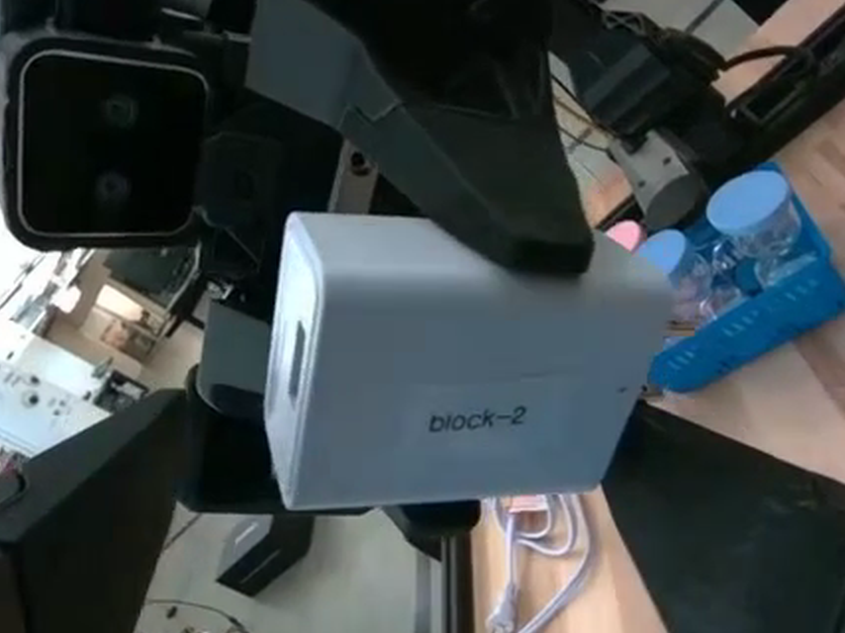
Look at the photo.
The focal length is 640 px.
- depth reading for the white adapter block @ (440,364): 8.7 cm
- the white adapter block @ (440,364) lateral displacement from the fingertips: right 0.4 cm
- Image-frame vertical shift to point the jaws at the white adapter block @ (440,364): up
